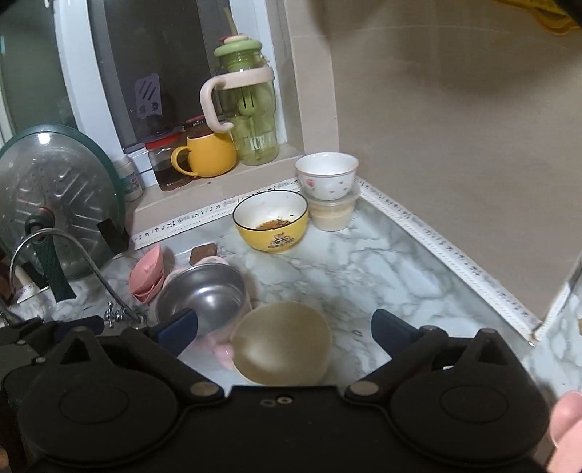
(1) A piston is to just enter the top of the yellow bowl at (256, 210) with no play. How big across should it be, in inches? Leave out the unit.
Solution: 4.9
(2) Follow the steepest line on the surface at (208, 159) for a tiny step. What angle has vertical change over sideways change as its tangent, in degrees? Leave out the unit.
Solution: 89
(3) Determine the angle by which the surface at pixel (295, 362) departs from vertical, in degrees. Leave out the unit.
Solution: 85
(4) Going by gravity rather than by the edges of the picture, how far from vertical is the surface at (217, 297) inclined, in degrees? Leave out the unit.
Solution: 32
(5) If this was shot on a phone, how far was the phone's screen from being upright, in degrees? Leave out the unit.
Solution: 37
